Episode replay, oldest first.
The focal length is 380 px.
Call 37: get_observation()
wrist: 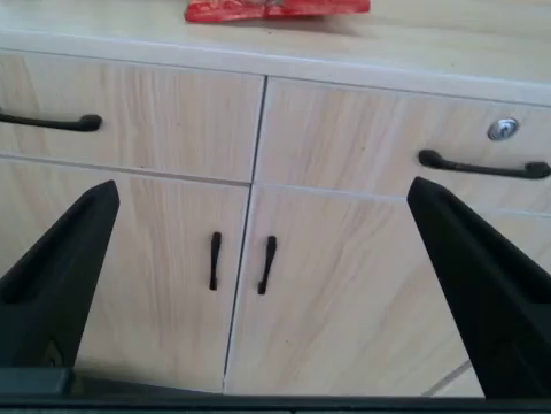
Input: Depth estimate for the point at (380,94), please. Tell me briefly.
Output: Depth: 0.354 meters.
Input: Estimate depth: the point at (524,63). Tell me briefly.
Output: The depth is 0.383 meters.
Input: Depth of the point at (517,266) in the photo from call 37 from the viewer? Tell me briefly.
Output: About 0.086 meters from the camera.
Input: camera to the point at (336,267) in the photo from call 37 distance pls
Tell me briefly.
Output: Around 0.574 meters.
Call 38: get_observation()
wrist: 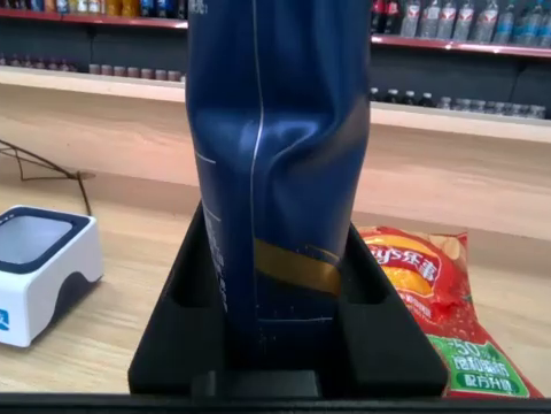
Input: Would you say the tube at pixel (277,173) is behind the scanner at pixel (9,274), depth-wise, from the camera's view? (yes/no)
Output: No.
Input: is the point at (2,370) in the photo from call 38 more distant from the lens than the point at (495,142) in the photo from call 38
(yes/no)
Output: No.
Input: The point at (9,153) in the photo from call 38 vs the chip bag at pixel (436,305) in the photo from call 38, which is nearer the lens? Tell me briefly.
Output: I'd say the chip bag at pixel (436,305) in the photo from call 38.
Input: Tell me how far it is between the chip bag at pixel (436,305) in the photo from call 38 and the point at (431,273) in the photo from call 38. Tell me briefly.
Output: I'd say 0.030 meters.
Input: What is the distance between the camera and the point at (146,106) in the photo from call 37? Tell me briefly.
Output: Roughly 0.354 meters from the viewpoint.
